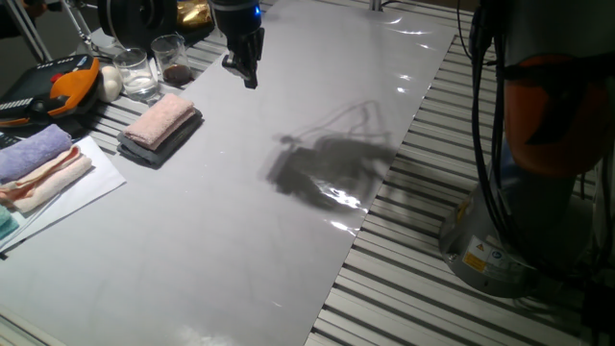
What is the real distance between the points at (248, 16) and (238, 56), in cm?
7.9
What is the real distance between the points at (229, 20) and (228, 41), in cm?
4.0
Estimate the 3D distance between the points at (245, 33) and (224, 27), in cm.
3.5
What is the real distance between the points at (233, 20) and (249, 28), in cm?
3.0
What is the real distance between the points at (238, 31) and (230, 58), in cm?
4.8
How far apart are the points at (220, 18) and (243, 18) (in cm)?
3.8
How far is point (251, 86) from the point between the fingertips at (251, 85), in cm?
1.7
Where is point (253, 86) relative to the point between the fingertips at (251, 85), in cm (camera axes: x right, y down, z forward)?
0.6, 0.5, -1.6
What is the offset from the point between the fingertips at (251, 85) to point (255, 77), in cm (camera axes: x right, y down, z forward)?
0.9, -1.2, -1.1
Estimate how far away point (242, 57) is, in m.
0.77
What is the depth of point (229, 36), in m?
0.73
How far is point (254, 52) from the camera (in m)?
0.80
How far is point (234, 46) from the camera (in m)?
0.74
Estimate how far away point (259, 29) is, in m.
0.81
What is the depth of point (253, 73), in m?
0.83
